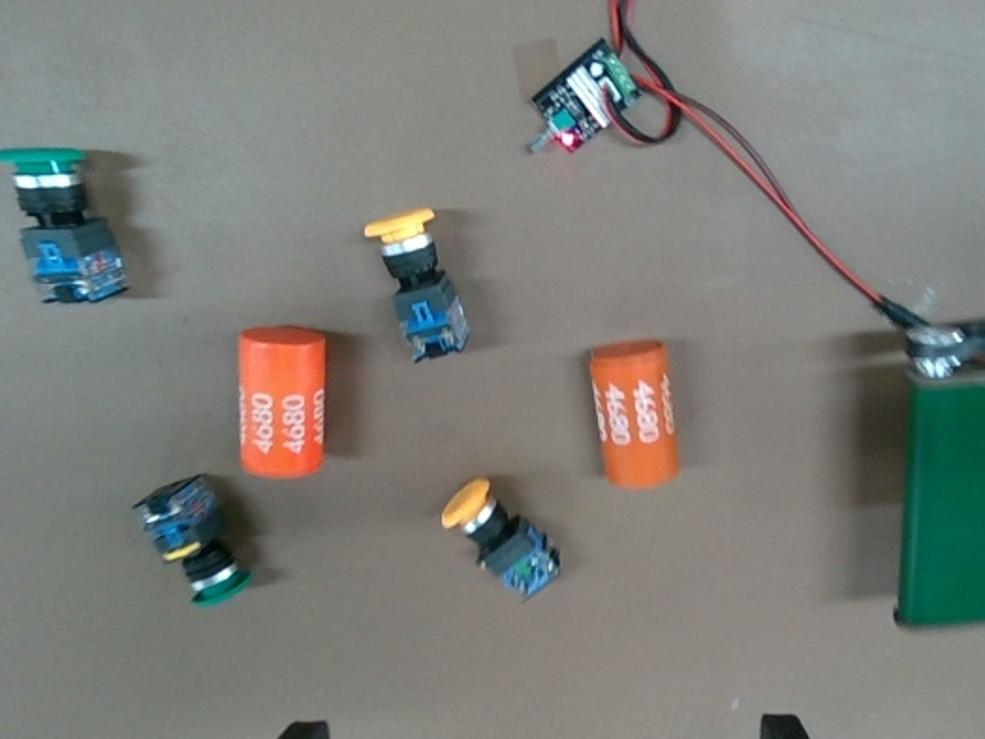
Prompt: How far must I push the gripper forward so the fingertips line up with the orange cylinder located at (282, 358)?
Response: About 247mm

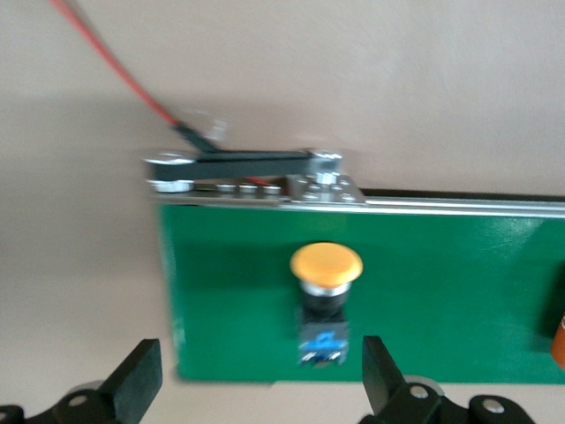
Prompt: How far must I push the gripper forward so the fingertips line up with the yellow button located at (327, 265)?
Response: About 50mm

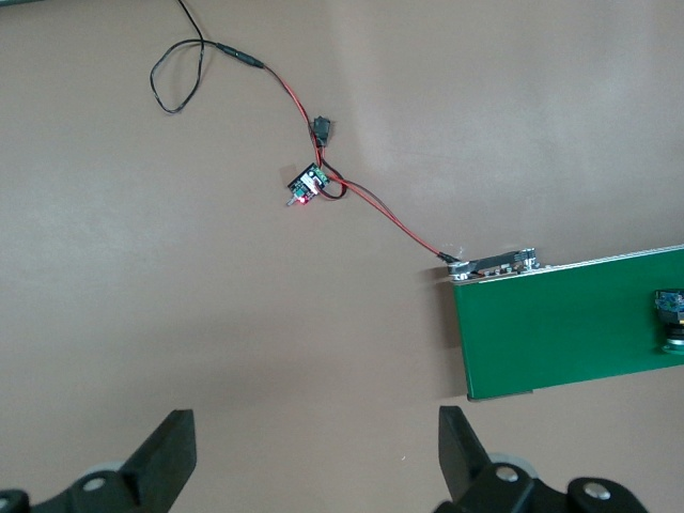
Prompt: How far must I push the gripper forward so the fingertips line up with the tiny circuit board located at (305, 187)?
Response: About 411mm

